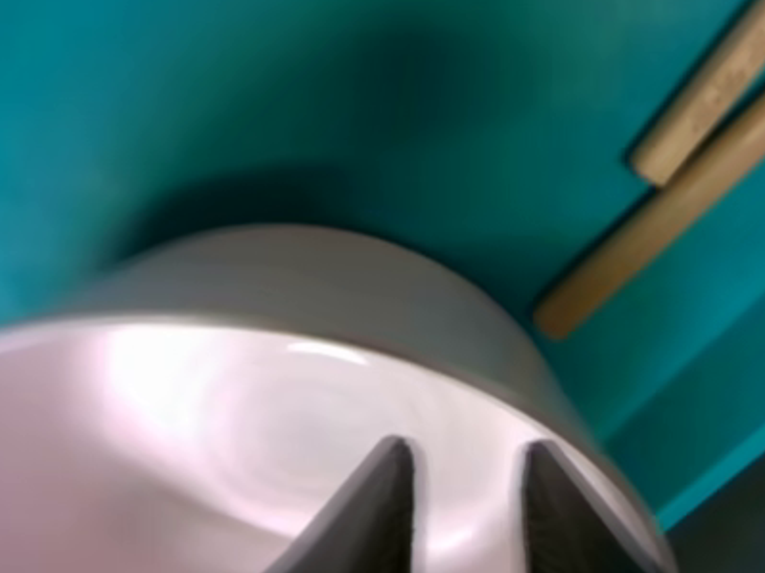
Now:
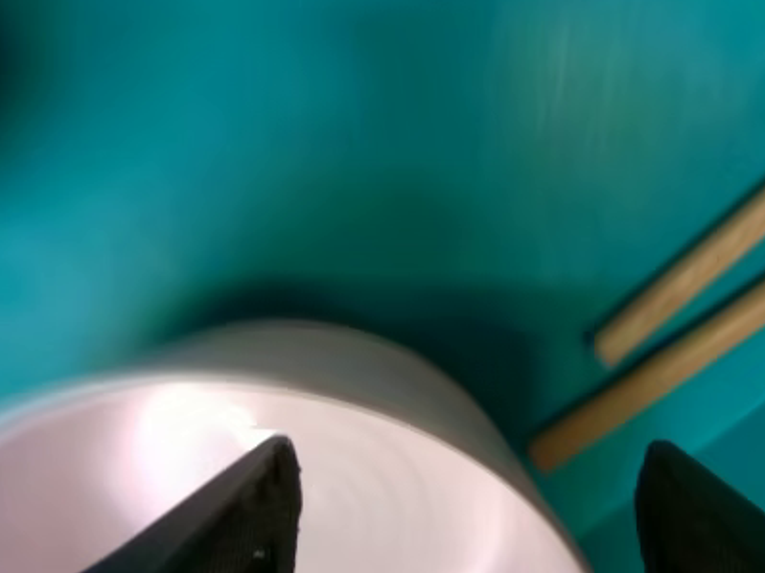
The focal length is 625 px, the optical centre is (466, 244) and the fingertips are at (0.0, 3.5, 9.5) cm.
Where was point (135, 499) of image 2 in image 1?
[119, 424]
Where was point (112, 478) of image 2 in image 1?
[89, 405]
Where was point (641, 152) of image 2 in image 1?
out of view
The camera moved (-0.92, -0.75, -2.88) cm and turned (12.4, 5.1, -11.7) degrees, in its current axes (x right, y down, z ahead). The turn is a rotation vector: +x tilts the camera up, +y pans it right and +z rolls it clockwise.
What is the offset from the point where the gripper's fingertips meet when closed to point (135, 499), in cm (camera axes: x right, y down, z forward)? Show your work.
Same point in image 1: (119, 424)
Lens distortion: small
Corrected for the turn = (119, 424) rotated by (-12.4, -5.1, 11.7) degrees = (-40, 504)
Parallax in x = -40 - 135 = -175 px
Pixels from centre = -40 - 466 = -506 px
Depth = (focal length · move right - pixels from centre · move ahead) / parallax = (625 · (-0.92) - (-506) · (-2.88)) / (-175) = (-575 - 1457.28) / (-175) = -2032.28 / (-175) = 11.6 cm
Right of the camera = (x - centre x) · depth / focal length = (135 - 466) · 11.6 / 625 = -6.1 cm
Down from the camera = (y - centre y) · depth / focal length = (499 - 244) · 11.6 / 625 = 4.7 cm
From the fingertips = (right, down, depth) - fingertips = (-6.1, 4.7, 11.6) - (0.0, 3.5, 9.5) = (-6.1, 1.2, 2.1) cm
Would the fingertips close on that exact spot? no
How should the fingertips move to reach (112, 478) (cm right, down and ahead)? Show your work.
Same point in image 1: (89, 405)
Lens distortion: small
Corrected for the turn = (89, 405) rotated by (-12.4, -5.1, 11.7) degrees = (-67, 475)
Parallax in x = -67 - 112 = -179 px
Pixels from centre = -67 - 466 = -533 px
Depth = (focal length · move right - pixels from centre · move ahead) / parallax = (625 · (-0.92) - (-533) · (-2.88)) / (-179) = (-575 - 1535.04) / (-179) = -2110.04 / (-179) = 11.8 cm
Right of the camera = (x - centre x) · depth / focal length = (112 - 466) · 11.8 / 625 = -6.7 cm
Down from the camera = (y - centre y) · depth / focal length = (478 - 244) · 11.8 / 625 = 4.4 cm
From the fingertips = (right, down, depth) - fingertips = (-6.7, 4.4, 11.8) - (0.0, 3.5, 9.5) = (-6.7, 0.9, 2.3) cm
Would the fingertips close on that exact spot? no
